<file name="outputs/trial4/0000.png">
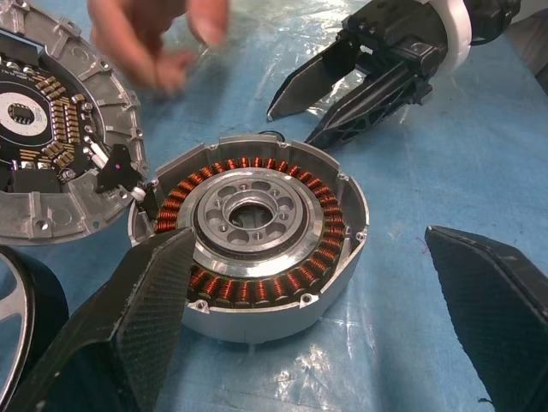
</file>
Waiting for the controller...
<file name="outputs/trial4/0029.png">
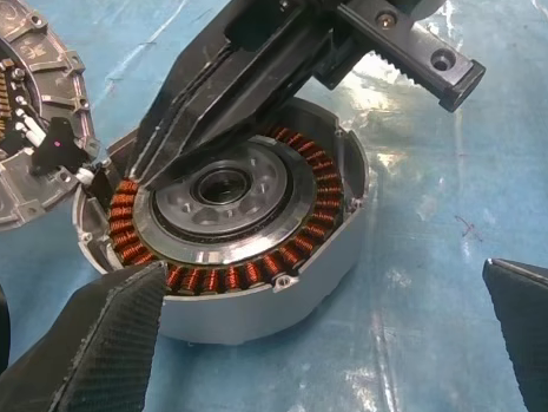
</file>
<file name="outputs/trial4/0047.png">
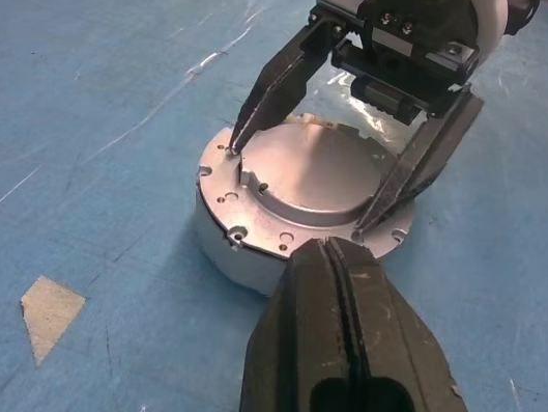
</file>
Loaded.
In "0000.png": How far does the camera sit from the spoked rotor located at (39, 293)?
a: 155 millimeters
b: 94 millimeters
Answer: b
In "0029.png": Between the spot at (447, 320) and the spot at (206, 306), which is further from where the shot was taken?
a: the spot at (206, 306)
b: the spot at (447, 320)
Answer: b
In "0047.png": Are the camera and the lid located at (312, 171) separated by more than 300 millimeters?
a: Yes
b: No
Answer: b
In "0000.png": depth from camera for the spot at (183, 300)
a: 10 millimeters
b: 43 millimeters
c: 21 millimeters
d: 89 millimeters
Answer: d
